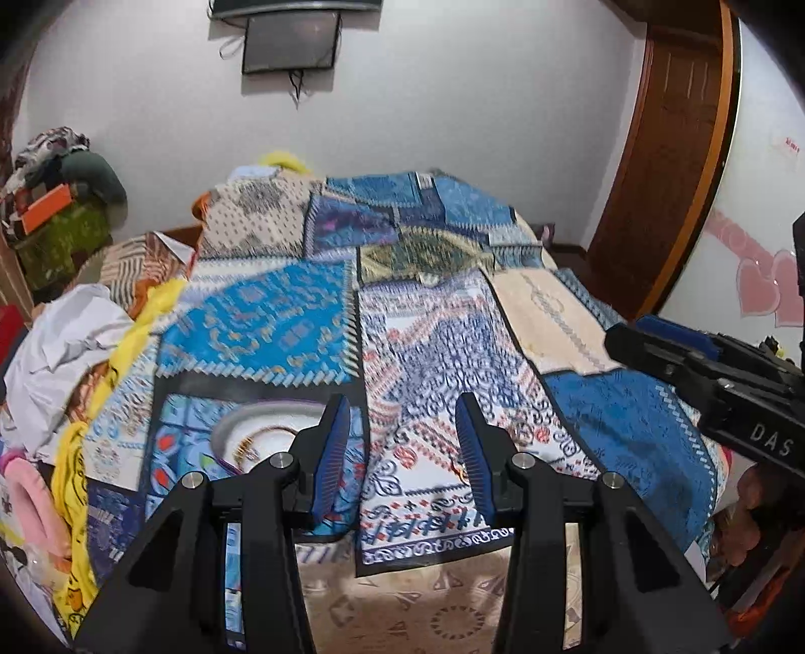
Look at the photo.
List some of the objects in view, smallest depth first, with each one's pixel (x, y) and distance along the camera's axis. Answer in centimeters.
- gold bracelet: [244, 450]; 19.3 cm
- white oval plate: [272, 426]; 21.0 cm
- white cloth: [252, 171]; 62.8 cm
- yellow cloth: [284, 159]; 121.3 cm

